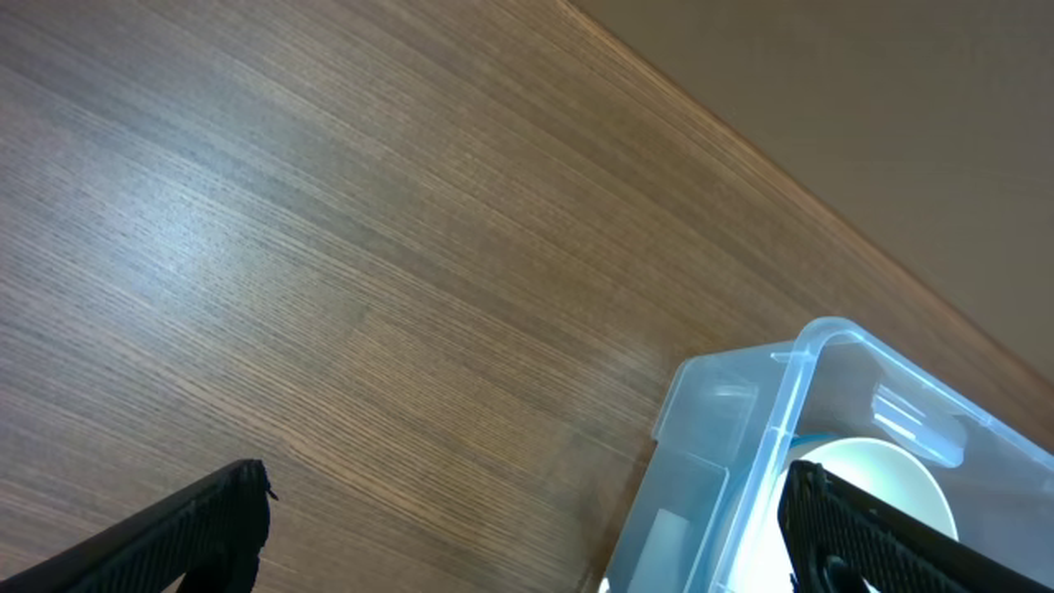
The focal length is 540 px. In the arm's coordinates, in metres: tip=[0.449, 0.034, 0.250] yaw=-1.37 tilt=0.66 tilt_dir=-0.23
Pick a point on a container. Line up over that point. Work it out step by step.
Container: pixel (825, 384)
Going straight down, the gripper lands at: (400, 403)
Error right in the picture ≈ 0.255 m
Error up in the picture ≈ 0.013 m
Picture right, in the arm's axes = (cos(yaw), sin(yaw)) = (cos(-1.37), sin(-1.37)) = (0.199, -0.980)
Picture up, in the arm's axes = (-sin(yaw), cos(yaw)) = (0.980, 0.199)
Move = error right × picture right + error up × picture up = 0.255 × (0.199, -0.980) + 0.013 × (0.980, 0.199) = (0.063, -0.247) m
New position = tip + move = (0.449, 0.034) + (0.063, -0.247) = (0.512, -0.213) m
Distance to move = √(0.063² + (-0.247)²) = 0.255 m
Lined up to begin with (within 0.02 m)? 0.255 ≥ 0.02, so no
